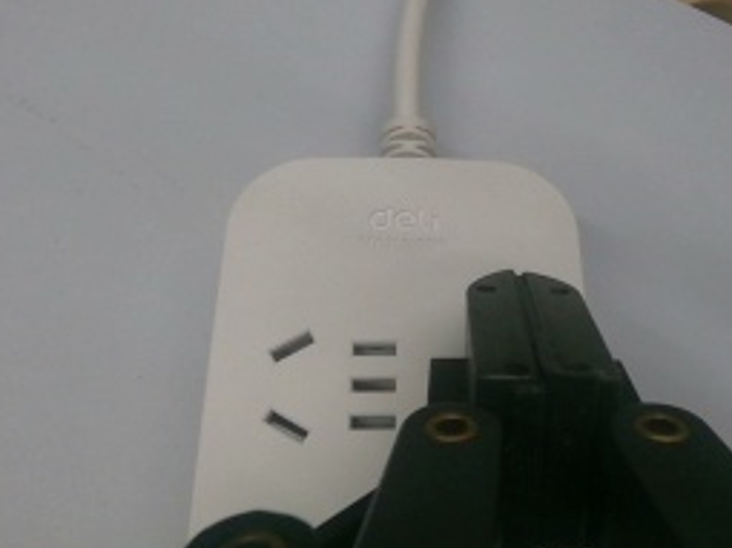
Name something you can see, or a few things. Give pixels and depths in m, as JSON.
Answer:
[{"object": "white power strip", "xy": [314, 299], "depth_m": 0.117}]

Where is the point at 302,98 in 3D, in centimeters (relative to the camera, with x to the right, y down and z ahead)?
(-1.6, -4.7, 17.3)

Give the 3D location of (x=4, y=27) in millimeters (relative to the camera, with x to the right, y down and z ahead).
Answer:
(-98, -68, 186)

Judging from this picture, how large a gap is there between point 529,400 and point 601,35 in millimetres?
147

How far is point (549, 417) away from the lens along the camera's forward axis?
0.073 metres

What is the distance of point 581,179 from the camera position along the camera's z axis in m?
0.161

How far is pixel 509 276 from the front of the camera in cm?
11.3

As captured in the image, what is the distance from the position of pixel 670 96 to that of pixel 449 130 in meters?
0.067

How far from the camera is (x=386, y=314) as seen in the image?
115 millimetres

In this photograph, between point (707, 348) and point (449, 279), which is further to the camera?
point (707, 348)

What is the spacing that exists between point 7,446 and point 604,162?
15.6 centimetres

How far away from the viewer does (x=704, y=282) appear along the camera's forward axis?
0.489ft

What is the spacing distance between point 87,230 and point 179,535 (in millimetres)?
75

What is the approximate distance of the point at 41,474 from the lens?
13.7 centimetres

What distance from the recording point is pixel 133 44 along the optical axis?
182 mm

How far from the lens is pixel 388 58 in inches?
6.99

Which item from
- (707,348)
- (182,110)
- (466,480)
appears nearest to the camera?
(466,480)

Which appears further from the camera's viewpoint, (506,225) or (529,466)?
(506,225)
